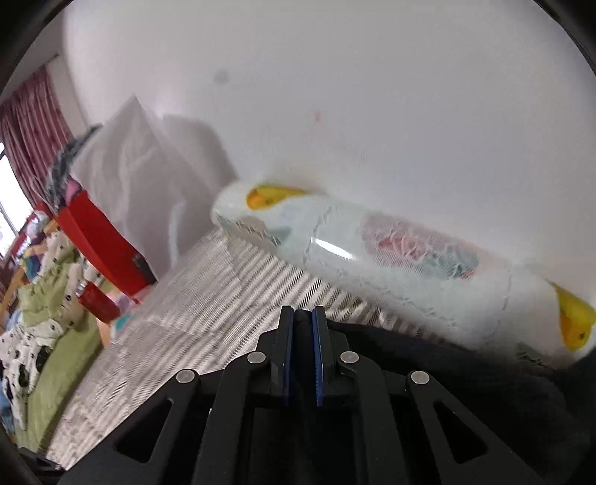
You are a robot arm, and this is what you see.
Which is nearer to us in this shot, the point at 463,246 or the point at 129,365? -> The point at 463,246
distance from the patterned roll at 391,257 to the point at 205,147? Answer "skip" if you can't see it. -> Approx. 24.2 cm
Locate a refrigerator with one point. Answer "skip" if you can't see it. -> skip
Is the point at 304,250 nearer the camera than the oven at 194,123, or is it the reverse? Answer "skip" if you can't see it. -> skip
